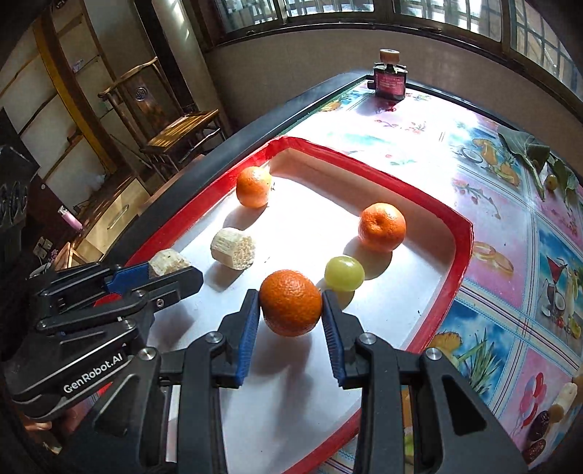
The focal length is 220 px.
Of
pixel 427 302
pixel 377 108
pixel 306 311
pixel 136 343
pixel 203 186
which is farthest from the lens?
pixel 377 108

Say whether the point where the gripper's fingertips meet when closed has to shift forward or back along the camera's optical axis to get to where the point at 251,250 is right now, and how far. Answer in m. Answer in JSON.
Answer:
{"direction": "forward", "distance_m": 0.042}

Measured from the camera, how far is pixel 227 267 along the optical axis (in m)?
0.163

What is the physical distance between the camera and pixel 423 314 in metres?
0.126

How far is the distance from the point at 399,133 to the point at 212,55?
1.744 metres

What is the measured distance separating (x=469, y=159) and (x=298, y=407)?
0.308 m

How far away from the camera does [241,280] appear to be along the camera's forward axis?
0.168 metres

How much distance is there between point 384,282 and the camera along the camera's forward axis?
145 millimetres

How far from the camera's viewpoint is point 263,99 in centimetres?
139.1

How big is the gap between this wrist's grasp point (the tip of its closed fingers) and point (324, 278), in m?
0.028

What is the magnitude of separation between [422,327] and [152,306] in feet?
0.513

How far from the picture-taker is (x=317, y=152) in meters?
0.203

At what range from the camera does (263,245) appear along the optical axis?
181 mm

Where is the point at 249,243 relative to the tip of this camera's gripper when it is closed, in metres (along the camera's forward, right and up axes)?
(0.036, -0.030, 0.034)

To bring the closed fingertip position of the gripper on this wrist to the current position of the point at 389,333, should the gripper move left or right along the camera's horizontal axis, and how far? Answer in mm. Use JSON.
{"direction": "right", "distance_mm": 64}

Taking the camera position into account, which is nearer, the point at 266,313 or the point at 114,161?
the point at 266,313

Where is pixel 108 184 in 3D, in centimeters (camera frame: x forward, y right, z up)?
(130.4, -142.7, 44.1)

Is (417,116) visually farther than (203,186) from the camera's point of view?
Yes

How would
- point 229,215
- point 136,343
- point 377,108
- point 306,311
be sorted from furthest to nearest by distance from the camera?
1. point 377,108
2. point 229,215
3. point 306,311
4. point 136,343

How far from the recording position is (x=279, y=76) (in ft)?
3.821

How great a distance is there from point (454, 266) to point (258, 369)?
0.152 metres

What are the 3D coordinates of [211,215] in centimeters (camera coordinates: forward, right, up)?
(20.8, -7.5, 2.4)

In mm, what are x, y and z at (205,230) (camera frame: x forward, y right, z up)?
(205, -80, 9)

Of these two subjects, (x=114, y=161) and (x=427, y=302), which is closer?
(x=427, y=302)

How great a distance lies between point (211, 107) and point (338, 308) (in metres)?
1.874

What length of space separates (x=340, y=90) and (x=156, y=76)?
4.623ft

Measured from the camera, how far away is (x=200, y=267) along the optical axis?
18.2 centimetres
